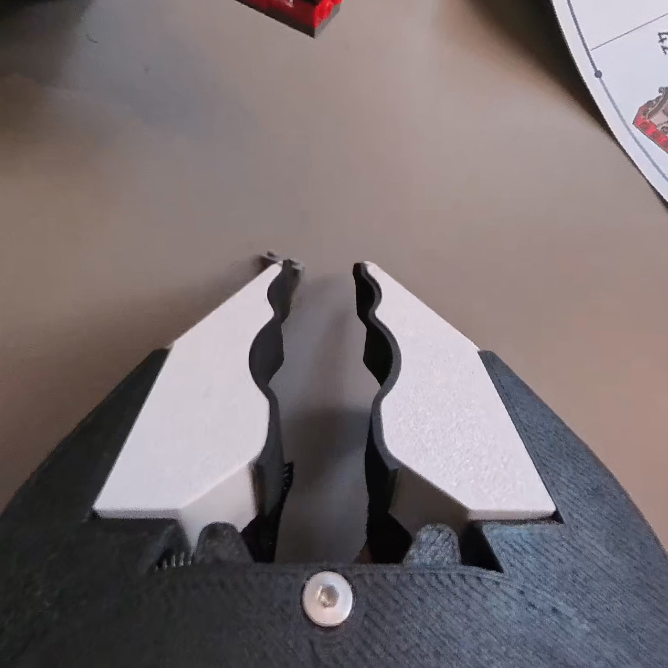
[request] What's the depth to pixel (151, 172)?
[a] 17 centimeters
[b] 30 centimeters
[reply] a
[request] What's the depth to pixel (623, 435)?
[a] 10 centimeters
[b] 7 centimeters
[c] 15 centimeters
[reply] c
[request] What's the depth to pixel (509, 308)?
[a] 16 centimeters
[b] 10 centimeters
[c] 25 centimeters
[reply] a
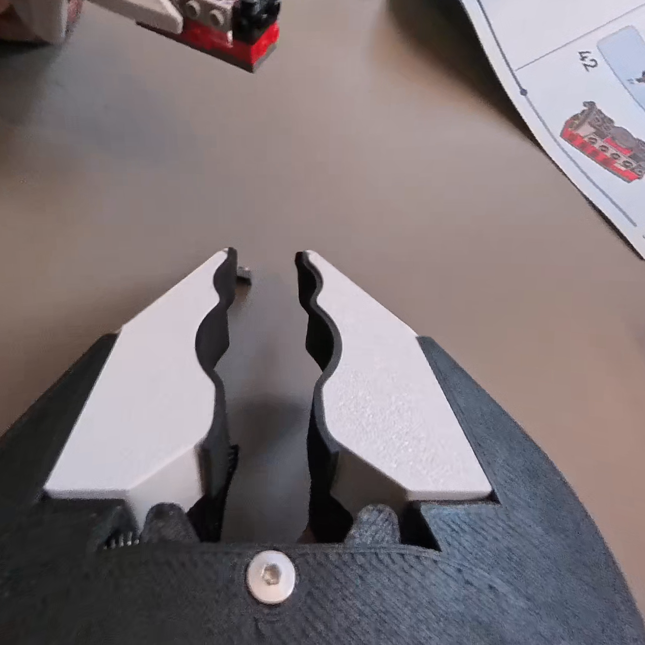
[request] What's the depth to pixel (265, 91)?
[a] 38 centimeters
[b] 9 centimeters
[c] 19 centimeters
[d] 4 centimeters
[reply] c
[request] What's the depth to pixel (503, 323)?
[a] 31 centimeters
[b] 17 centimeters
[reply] b
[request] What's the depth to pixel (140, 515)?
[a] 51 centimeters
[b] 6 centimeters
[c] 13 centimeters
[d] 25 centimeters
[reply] b
